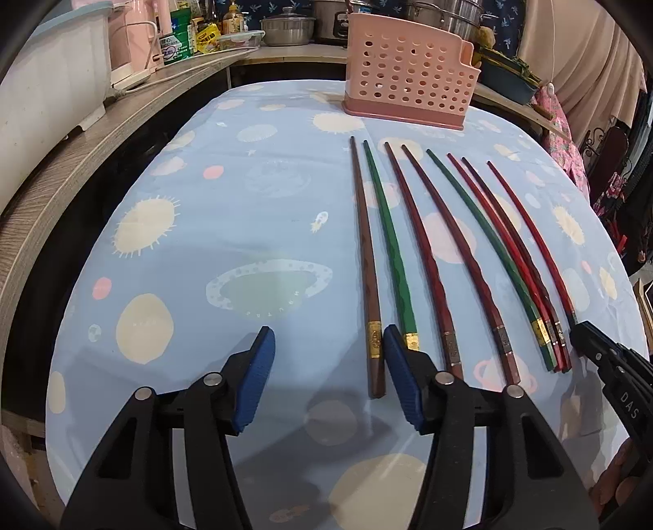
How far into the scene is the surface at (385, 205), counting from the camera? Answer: 18.3 cm.
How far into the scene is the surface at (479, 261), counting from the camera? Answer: 16.0 cm.
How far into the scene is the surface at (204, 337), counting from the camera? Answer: 12.2 cm.
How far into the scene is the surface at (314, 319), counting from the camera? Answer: 13.2 cm.
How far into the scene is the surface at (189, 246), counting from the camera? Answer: 15.5 cm.
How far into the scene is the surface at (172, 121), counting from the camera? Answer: 34.3 cm.
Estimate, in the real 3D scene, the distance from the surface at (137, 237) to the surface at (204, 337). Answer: 11.0 cm.
